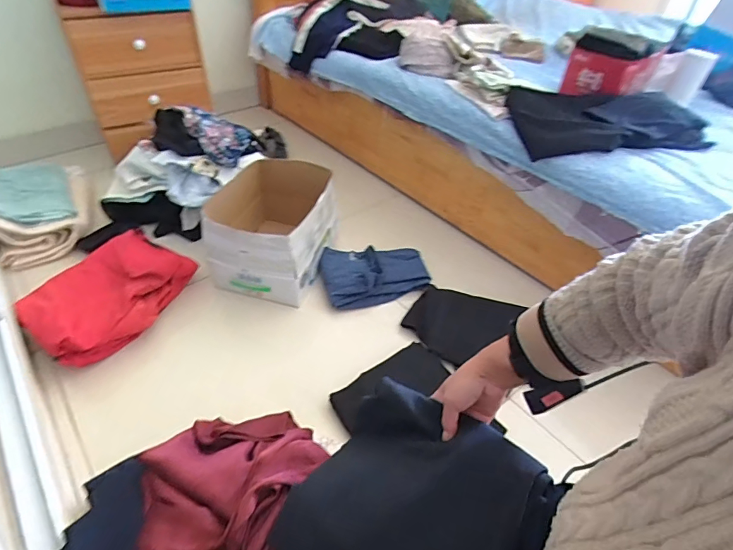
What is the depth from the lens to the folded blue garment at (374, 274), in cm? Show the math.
Edges: (321, 280), (430, 275)
Physical size across the view ≈ 32.4 cm
Size in the image = √((430 - 321)² + (280 - 275)²) = 109 px
Focal length ≈ 430 px
Distance from the camera = focal length × physical size / size in the image = 430 × 32.4 / 109 = 127.8 cm
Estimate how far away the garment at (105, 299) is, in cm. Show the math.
Edges: (38, 345), (177, 252)
Physical size across the view ≈ 42.8 cm
Size in the image = √((177 - 38)² + (345 - 252)²) = 167 px
Distance from the camera = focal length × physical size / size in the image = 430 × 42.8 / 167 = 110.2 cm
